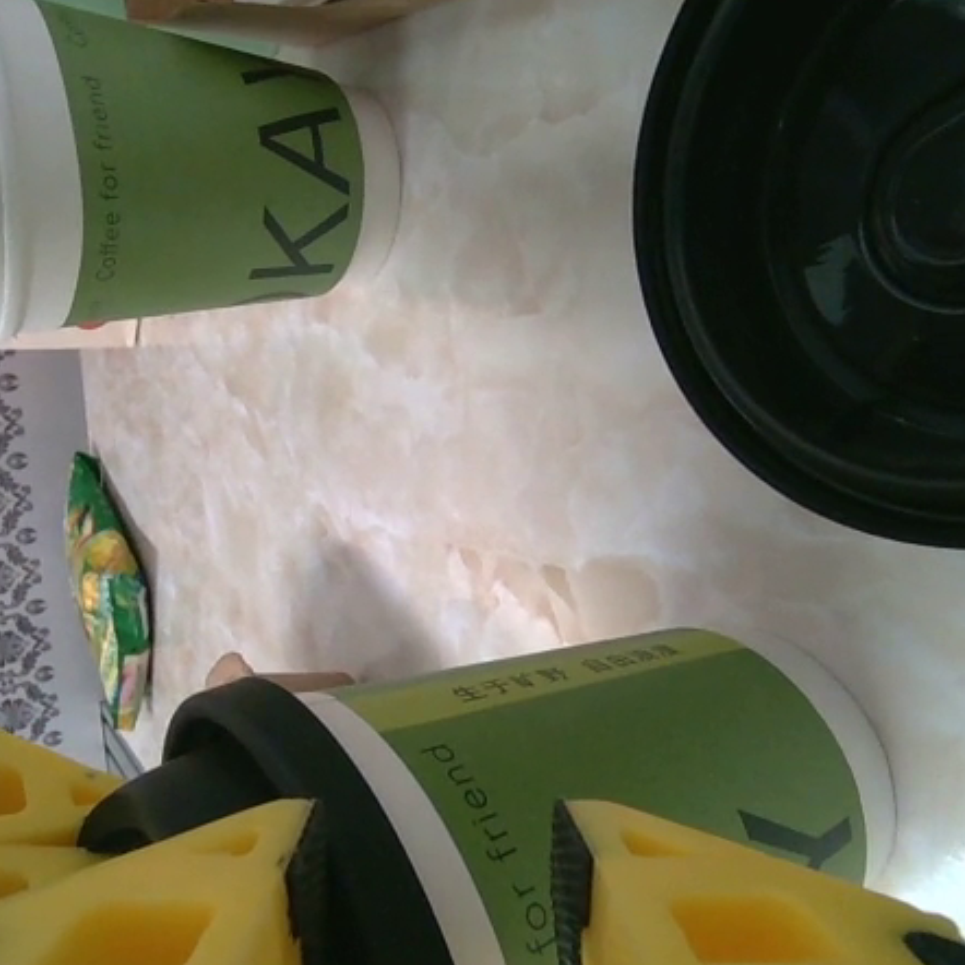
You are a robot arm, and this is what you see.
(1) Would the loose black lid at pixel (900, 247) have to move rightward in the image to sit directly above or below the olive-green paper cup at pixel (616, 741)?
Solution: no
(2) After img = np.flipud(img), which side of the loose black lid at pixel (900, 247) is the olive-green paper cup at pixel (616, 741) on, left or right?
Solution: left
